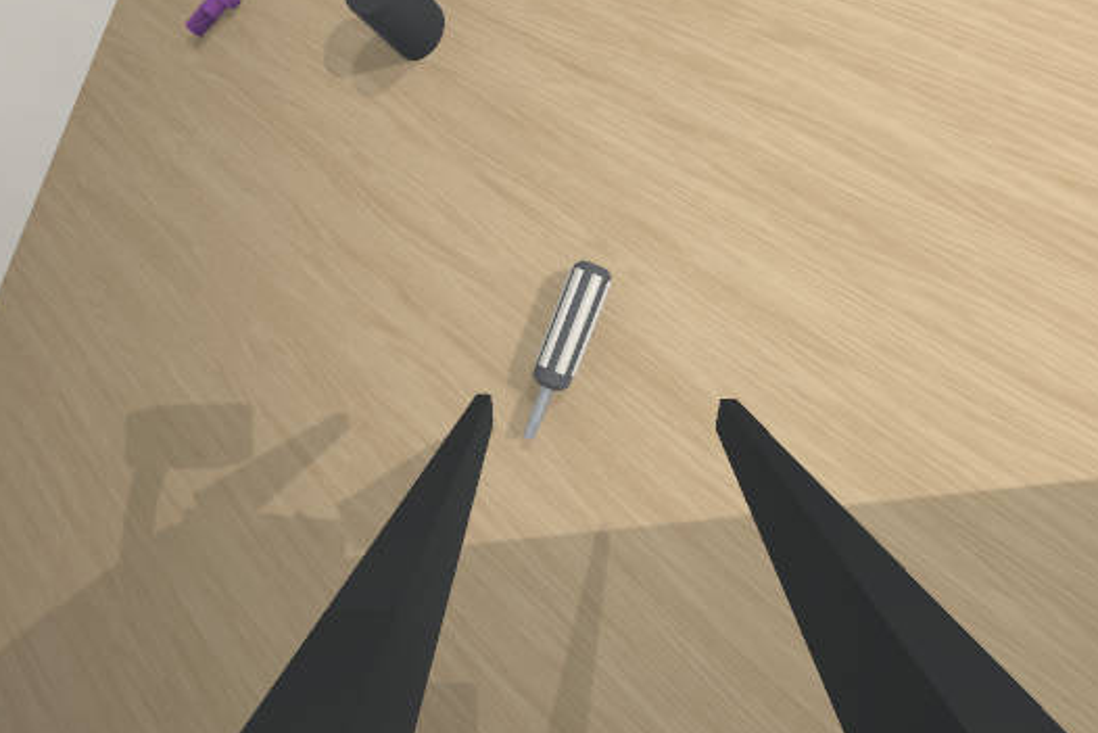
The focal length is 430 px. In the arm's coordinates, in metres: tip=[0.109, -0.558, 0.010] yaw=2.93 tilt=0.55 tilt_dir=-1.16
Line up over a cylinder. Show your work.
Cylinder: pixel (393, 3)
Where the gripper would land: (660, 385)
Gap right in the picture ~ -0.146 m
Gap up in the picture ~ 0.211 m
Picture right, in the arm's axes = (cos(yaw), sin(yaw)) = (cos(2.93), sin(2.93)) = (-0.978, 0.210)
Picture up, in the arm's axes = (-sin(yaw), cos(yaw)) = (-0.210, -0.978)
Move = gap right * picture right + gap up * picture up = -0.146 * (-0.978, 0.210) + 0.211 * (-0.210, -0.978) = (0.098, -0.237) m
New position = tip + move = (0.109, -0.558) + (0.098, -0.237) = (0.207, -0.795) m
Length of the move = sqrt(0.098**2 + (-0.237)**2) = 0.256 m
Already lined up (within 0.02 m)? 0.256 >= 0.02, so no
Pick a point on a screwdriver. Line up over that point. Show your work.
Screwdriver: pixel (568, 335)
Where the gripper would land: (660, 385)
Gap right in the picture ~ -0.043 m
Gap up in the picture ~ 0.024 m
Picture right, in the arm's axes = (cos(yaw), sin(yaw)) = (cos(2.93), sin(2.93)) = (-0.978, 0.210)
Picture up, in the arm's axes = (-sin(yaw), cos(yaw)) = (-0.210, -0.978)
Move = gap right * picture right + gap up * picture up = -0.043 * (-0.978, 0.210) + 0.024 * (-0.210, -0.978) = (0.037, -0.033) m
New position = tip + move = (0.109, -0.558) + (0.037, -0.033) = (0.146, -0.591) m
Length of the move = sqrt(0.037**2 + (-0.033)**2) = 0.050 m
Already lined up (within 0.02 m)? 0.050 >= 0.02, so no
